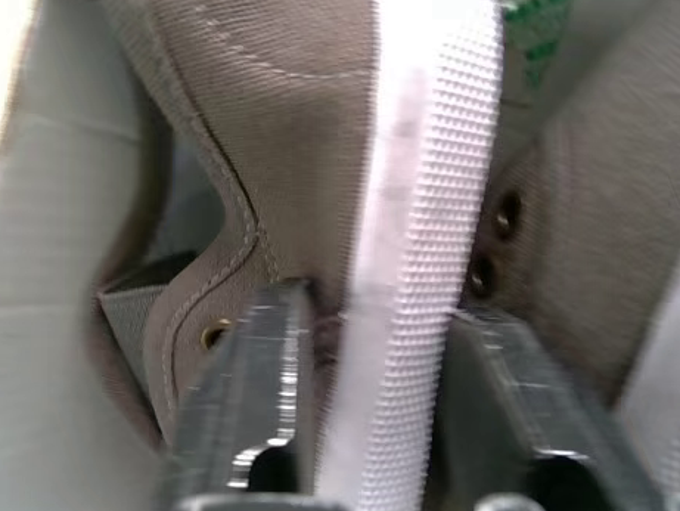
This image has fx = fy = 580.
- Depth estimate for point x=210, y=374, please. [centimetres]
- about 7.0 cm
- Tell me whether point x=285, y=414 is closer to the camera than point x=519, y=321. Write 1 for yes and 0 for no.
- 1
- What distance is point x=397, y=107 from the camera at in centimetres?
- about 8.5 cm
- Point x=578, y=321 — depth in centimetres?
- about 8.2 cm
